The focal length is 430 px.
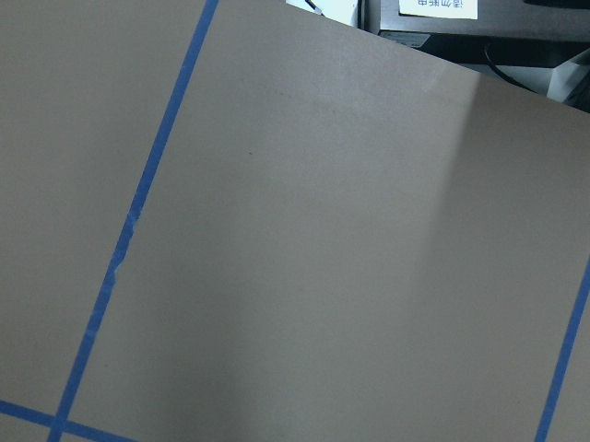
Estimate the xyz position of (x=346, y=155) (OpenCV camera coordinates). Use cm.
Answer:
(4.4, -5.7, 37.4)

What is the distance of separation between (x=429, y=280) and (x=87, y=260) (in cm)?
29.3

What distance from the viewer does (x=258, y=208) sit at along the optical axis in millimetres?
367

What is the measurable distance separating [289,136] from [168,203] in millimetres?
119

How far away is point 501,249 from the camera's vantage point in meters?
0.381

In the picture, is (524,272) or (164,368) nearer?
(164,368)

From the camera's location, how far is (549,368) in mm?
381

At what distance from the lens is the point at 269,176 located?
1.211 feet

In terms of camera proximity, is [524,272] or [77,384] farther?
[524,272]

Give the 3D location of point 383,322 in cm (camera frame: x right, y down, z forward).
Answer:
(7.6, 9.0, 37.2)

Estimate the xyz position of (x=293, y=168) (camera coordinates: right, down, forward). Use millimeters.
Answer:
(-2, -45, 371)

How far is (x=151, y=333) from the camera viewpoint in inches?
14.05

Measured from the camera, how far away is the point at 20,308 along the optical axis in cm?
35.0

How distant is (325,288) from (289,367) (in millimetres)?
74

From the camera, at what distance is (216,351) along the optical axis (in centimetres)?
36.0

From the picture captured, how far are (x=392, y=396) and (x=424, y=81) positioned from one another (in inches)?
11.01

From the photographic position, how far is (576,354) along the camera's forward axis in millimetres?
383

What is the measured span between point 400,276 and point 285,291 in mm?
102

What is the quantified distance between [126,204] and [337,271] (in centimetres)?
18.8

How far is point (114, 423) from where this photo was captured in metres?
0.352
